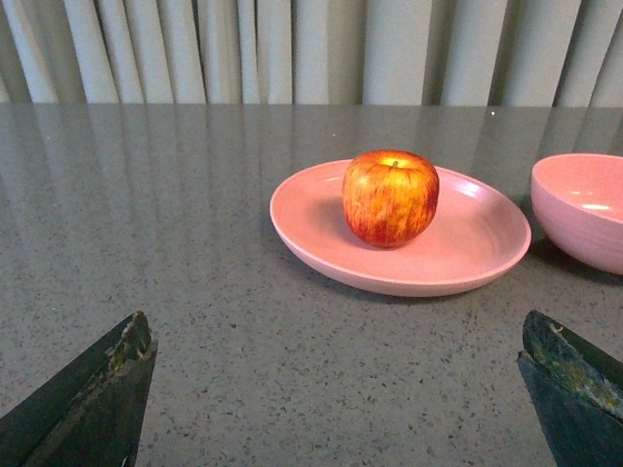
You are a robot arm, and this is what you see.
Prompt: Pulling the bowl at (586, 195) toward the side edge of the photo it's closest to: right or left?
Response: Right.

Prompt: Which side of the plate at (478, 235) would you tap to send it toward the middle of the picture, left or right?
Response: Right.

